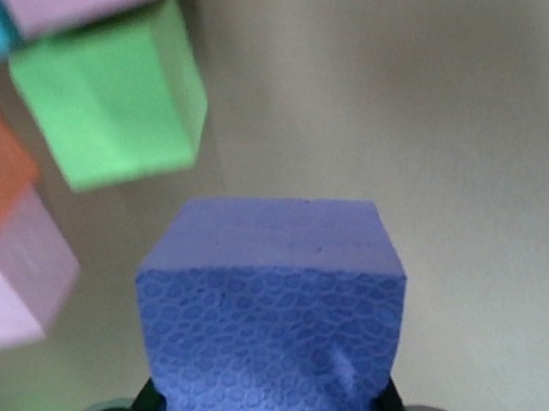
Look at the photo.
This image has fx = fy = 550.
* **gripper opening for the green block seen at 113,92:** 7.6 cm.
